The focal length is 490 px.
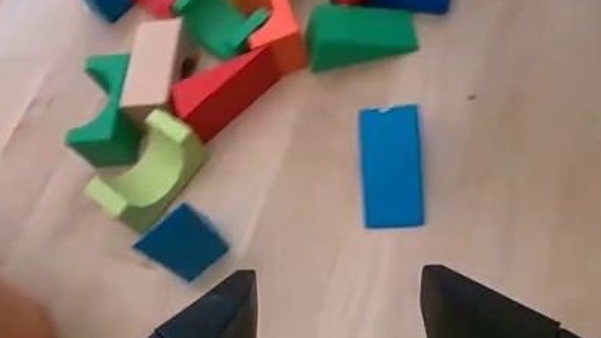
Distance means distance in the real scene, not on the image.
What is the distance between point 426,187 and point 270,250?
0.086m

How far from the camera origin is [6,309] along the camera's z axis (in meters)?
0.223

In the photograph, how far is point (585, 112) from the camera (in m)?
0.254

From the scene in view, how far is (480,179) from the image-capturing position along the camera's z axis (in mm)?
248

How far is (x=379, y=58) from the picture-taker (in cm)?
29.3

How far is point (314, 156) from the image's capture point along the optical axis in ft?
0.892

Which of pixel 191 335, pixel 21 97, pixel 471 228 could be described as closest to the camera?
pixel 191 335

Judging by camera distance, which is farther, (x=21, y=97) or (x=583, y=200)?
(x=21, y=97)

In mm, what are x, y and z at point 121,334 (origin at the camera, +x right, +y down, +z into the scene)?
(-93, 85, 245)

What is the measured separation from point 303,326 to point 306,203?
0.064m

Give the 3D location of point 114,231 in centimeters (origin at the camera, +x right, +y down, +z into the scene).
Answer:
(-10.6, 3.5, 27.4)

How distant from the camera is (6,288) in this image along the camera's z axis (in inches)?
9.35

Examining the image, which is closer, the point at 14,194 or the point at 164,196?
the point at 164,196

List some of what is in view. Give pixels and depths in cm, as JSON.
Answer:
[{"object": "table", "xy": [586, 161], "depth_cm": 24.2}]

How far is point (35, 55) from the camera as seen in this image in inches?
13.93

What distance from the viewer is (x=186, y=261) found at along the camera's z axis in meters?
0.238

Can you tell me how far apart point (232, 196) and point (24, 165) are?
0.145 m
